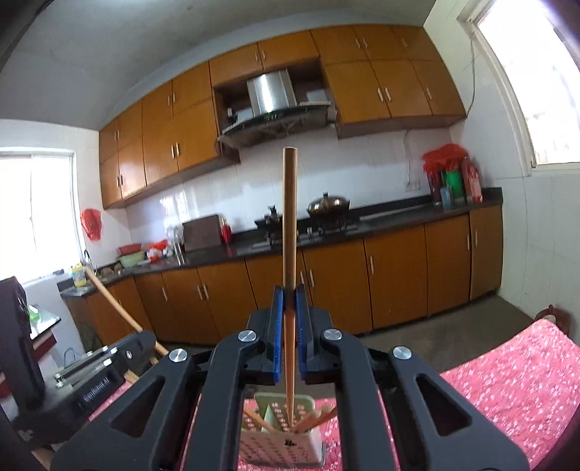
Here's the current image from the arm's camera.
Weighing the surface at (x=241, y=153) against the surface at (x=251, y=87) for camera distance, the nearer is the surface at (x=251, y=87).
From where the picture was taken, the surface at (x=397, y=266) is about 1.30m away.
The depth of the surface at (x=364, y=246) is 1.32m.
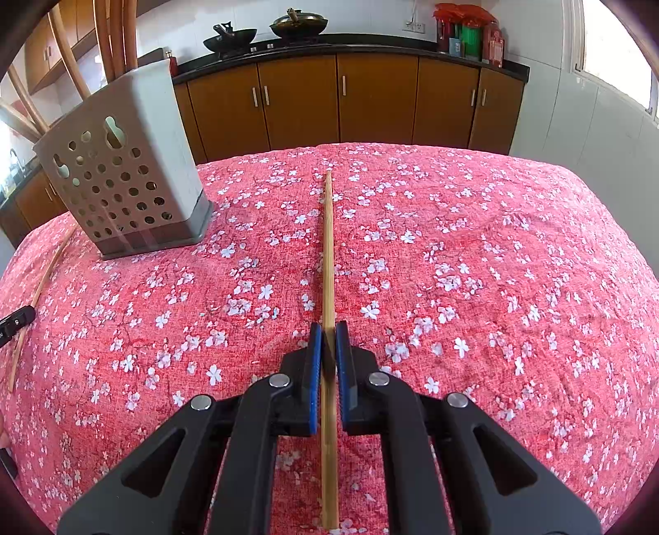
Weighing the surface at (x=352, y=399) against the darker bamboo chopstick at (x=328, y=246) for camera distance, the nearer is the surface at (x=352, y=399).
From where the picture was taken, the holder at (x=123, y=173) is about 0.13m away.
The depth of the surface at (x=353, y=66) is 0.95m.
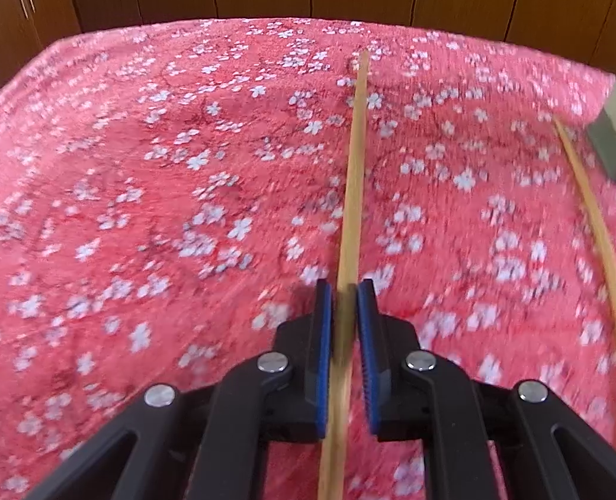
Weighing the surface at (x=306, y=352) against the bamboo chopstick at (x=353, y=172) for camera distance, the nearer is the surface at (x=306, y=352).
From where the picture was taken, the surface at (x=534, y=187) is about 0.16m away.
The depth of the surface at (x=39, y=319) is 0.13m.
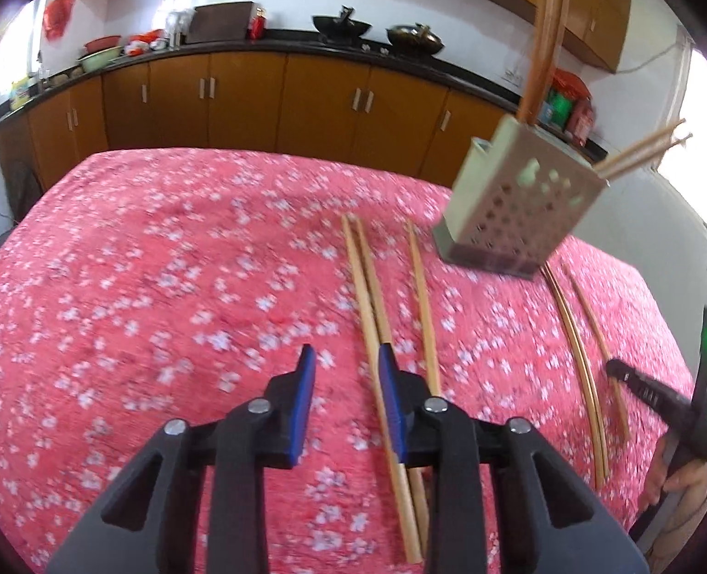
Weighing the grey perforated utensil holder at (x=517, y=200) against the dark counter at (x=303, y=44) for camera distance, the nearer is the grey perforated utensil holder.
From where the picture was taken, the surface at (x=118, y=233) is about 0.18m away.
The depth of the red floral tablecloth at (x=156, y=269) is 0.17m.
